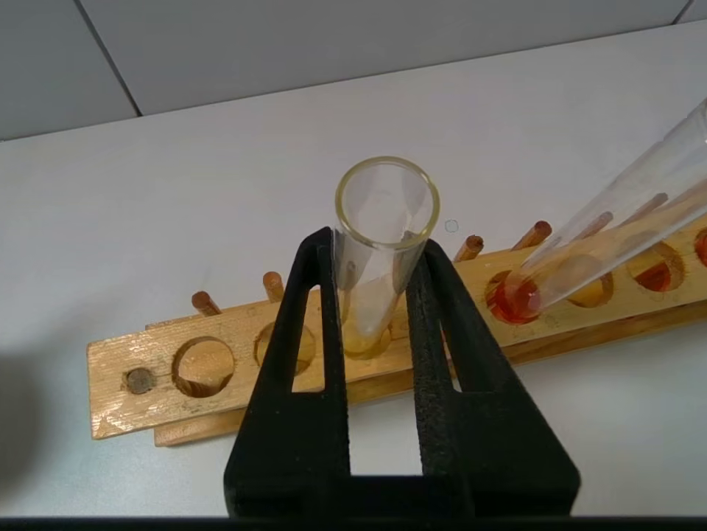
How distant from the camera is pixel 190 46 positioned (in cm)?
28.3

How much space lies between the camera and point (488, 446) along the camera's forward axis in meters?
0.073

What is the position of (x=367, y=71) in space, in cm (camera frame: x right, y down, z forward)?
(0.9, -13.9, 33.9)

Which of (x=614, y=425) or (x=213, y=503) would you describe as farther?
(x=614, y=425)

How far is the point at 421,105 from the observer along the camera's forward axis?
1.100ft

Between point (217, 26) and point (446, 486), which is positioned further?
point (217, 26)

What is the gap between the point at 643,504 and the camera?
9.38 inches

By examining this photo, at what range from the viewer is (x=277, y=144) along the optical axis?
0.319 metres

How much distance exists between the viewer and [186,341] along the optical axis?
0.173 meters

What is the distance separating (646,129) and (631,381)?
0.581ft

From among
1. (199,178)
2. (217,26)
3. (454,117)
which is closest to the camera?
(217,26)

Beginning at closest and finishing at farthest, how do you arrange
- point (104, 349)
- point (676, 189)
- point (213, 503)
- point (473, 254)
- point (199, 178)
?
point (676, 189)
point (104, 349)
point (473, 254)
point (213, 503)
point (199, 178)

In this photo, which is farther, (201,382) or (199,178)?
(199,178)

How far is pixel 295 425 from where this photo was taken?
0.077m

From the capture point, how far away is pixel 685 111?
339 mm

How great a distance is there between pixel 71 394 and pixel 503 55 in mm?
363

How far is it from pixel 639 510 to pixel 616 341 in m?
0.084

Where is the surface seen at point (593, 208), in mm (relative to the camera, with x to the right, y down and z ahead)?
(63, -15, 128)

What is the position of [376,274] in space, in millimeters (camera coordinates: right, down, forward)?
(5, 2, 109)

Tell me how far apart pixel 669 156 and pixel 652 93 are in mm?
302

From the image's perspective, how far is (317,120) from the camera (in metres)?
0.328

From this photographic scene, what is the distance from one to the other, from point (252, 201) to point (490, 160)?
159 mm

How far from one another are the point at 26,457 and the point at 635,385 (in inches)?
12.74
